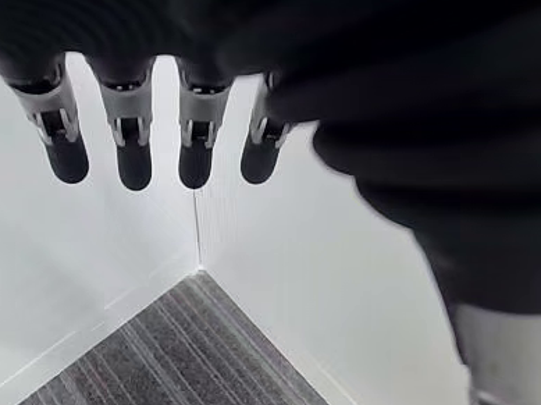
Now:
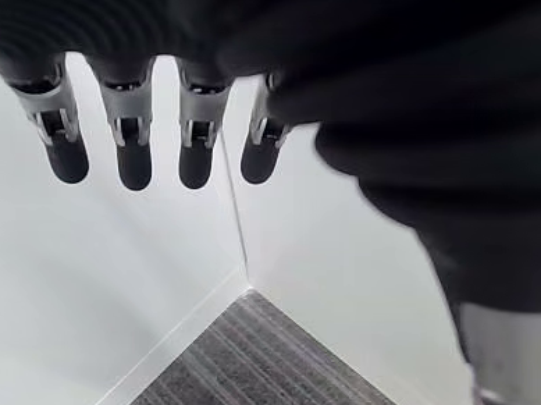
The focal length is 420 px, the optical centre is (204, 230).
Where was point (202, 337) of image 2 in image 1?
[145, 312]
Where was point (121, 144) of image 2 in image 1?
on the gripper
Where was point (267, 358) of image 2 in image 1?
[205, 340]
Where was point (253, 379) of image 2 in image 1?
[190, 358]
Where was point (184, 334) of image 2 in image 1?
[125, 307]
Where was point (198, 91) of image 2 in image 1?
on the gripper
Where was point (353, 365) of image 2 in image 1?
[287, 355]
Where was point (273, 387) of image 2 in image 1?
[207, 369]
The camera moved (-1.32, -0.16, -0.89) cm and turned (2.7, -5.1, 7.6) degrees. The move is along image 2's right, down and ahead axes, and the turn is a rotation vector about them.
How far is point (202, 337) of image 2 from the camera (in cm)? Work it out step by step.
Match in image 1: (145, 312)
Lens distortion: small
Corrected for the turn = (145, 312) rotated by (-2.7, 5.1, -7.6) degrees = (195, 337)
Parallax in x = 195 - 202 = -7 px, too small to triangulate
Depth: about 67.7 cm
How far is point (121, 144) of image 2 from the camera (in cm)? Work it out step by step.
Match in image 1: it moves with the camera, so can't triangulate
Depth: about 16.7 cm
